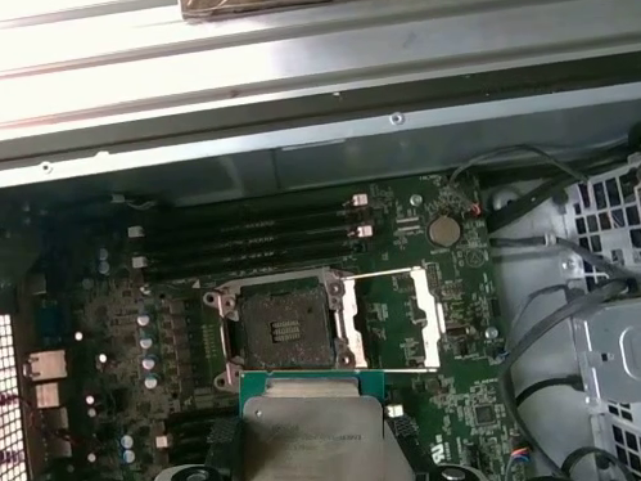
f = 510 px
Which is at less depth: the point at [215, 158] or the point at [219, 149]?
=> Closer: the point at [219, 149]
If I'm looking through this camera, how far away is the point at [330, 3]?
=> The point at [330, 3] sits about 382 mm away.
Give the depth of the point at [520, 93] relative to the camera.
=> The depth is 204 mm.
how far is the point at [330, 3] from the point at [84, 432] in real life
=> About 348 mm, straight-line.
Which is the closer of the two, the point at [84, 432] or the point at [224, 4]?
=> The point at [84, 432], it seems.
Can you measure the point at [260, 355] to the point at [219, 149]?
=> Looks like 175 mm.
Q: distance between the point at [215, 158] and the point at [520, 93]?
=> It comes to 139 mm.
How far away does the point at [260, 355] sit from the point where this was shot?
=> That's 332 mm.
